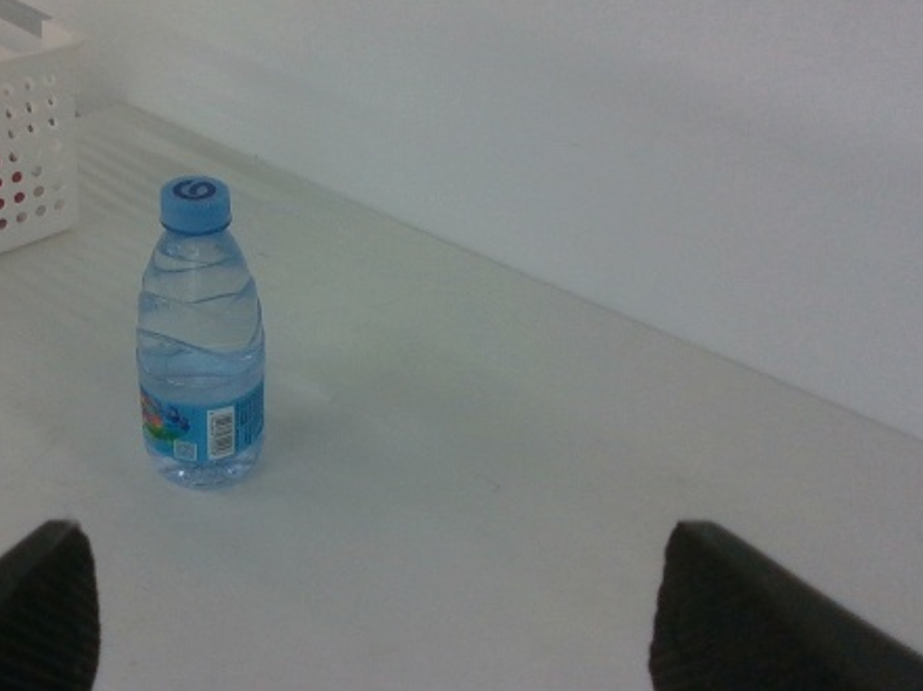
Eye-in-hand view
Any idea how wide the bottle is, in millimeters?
The bottle is roughly 61 mm across.

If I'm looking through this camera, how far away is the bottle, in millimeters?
The distance from the camera to the bottle is 440 mm.

